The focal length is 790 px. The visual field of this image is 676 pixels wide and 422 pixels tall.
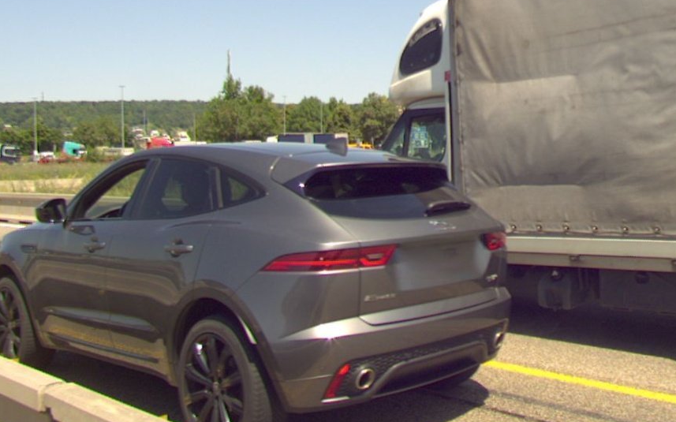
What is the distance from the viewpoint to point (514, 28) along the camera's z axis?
6323 mm

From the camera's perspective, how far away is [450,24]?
6995mm

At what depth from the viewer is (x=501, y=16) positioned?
6659 mm

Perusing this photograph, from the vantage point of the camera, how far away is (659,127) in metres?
5.45

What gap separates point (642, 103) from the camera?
5486 mm

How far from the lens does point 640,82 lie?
18.1 ft

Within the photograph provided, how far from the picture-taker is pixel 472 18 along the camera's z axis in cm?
680

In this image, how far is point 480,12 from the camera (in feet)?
22.6

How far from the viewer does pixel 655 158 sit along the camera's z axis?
5487 millimetres
